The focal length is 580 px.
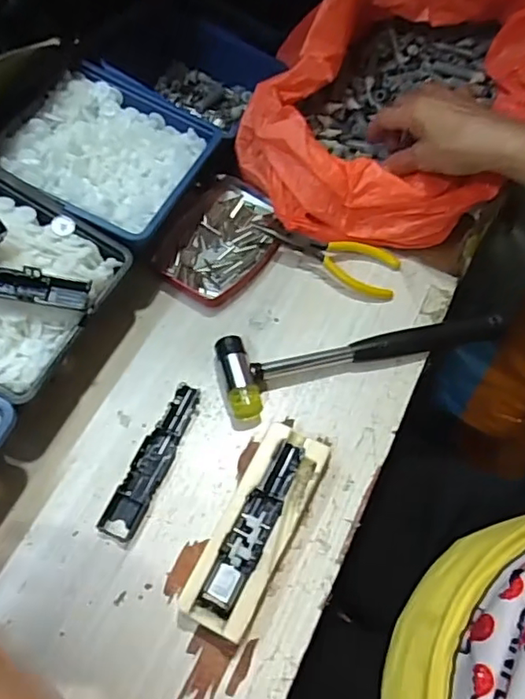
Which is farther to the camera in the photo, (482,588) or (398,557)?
(398,557)

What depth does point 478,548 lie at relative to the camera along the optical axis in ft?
1.439

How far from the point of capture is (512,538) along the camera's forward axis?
430 millimetres

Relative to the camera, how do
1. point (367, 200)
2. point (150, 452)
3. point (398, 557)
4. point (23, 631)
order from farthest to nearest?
point (398, 557) → point (367, 200) → point (150, 452) → point (23, 631)

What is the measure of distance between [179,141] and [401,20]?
0.799 ft

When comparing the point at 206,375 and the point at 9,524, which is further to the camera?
the point at 206,375

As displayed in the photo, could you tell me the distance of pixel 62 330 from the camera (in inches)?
15.48

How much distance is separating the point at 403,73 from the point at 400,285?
0.213 metres

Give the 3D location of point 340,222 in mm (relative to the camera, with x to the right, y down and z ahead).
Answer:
(65, -107, 493)

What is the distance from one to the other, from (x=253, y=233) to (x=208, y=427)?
18.3 cm

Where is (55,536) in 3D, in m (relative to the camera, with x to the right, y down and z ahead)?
(-0.137, 0.124, 0.373)

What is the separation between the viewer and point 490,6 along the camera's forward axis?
19.96 inches

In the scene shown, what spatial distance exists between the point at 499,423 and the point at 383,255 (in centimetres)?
45.5

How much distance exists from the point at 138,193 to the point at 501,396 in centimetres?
58.7

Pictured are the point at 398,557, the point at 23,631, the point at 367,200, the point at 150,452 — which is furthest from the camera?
the point at 398,557

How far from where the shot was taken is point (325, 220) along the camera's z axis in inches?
19.41

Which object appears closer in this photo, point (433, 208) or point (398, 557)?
point (433, 208)

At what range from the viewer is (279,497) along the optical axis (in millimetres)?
381

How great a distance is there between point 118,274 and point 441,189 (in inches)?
10.74

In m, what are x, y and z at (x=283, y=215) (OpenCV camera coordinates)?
(0.018, -0.115, 0.500)

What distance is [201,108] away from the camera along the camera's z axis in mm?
559

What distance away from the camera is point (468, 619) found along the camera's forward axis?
390 mm

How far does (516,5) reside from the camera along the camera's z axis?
500 millimetres
